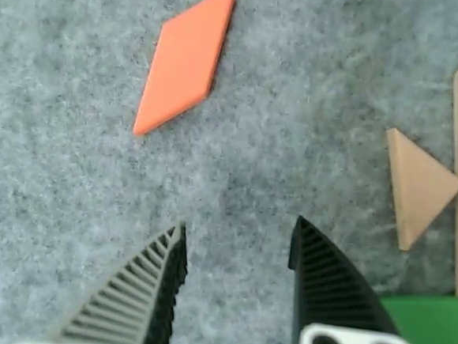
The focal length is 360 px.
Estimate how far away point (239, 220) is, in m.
0.147
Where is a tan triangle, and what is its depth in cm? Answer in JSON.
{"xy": [426, 187], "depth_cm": 13.5}
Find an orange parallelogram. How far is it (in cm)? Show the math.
Position in the image: (190, 40)
Endpoints: (154, 56), (213, 73)
Span in pixels = √((213 − 154)² + (73 − 56)²) = 61 px
Actual span ≈ 2.5 cm
Distance = focal length × actual span ÷ span in pixels = 360 × 2.5 ÷ 61 = 14.8 cm
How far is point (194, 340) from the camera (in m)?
0.151
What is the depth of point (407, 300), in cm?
13.4
